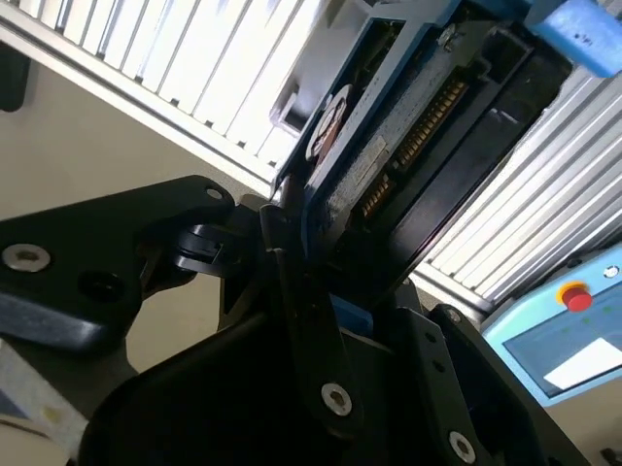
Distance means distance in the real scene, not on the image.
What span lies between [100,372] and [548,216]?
513mm

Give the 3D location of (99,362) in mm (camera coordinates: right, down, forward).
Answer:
(-35, 22, 64)

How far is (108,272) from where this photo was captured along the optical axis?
71 mm

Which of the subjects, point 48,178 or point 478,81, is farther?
point 48,178

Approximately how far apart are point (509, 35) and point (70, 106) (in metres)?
1.468

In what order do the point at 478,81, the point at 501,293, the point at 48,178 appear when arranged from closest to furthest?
1. the point at 478,81
2. the point at 501,293
3. the point at 48,178

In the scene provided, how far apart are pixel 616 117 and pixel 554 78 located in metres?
0.417

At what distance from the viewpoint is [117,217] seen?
84 millimetres

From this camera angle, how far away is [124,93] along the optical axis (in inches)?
16.38

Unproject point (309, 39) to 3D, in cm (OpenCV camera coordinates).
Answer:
(0.0, -18.8, 37.5)

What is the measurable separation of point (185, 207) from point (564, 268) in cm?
52.4

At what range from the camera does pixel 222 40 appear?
380 millimetres

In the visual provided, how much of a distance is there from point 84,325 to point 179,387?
1.8cm

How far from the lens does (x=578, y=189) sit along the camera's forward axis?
1.444 feet

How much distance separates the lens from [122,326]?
65 mm

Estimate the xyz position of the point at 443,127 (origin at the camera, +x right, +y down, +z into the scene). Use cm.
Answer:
(3.6, -2.8, 10.2)

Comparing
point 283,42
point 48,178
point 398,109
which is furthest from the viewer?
point 48,178

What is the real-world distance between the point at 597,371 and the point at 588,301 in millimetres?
176

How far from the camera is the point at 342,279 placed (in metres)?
0.119

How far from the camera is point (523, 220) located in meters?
0.464

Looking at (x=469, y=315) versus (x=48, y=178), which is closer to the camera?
(x=469, y=315)

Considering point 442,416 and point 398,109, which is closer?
point 442,416

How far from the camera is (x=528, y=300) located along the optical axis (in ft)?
1.578
